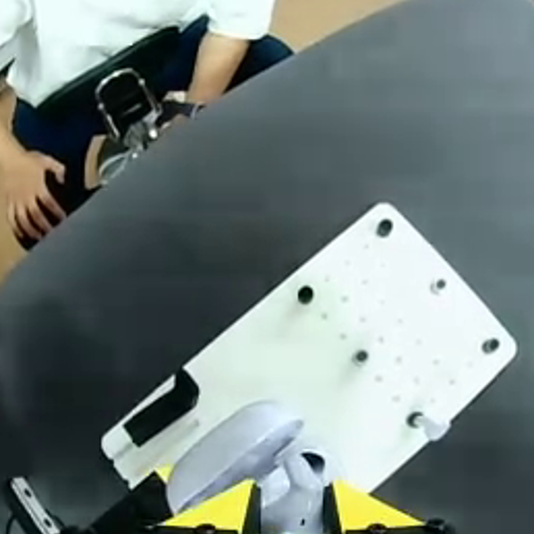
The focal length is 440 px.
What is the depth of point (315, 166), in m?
0.35
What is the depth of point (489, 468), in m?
0.30
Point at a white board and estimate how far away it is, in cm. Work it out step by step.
Location: (388, 301)
Edge pixels: (241, 317), (381, 483)
Size in the image = √((381 - 241)² + (483 - 317)²) = 217 px
True size ≈ 16.0 cm
Distance from the camera = focal length · true size / size in the image = 440 · 16.0 / 217 = 32.4 cm
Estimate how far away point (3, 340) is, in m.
0.34
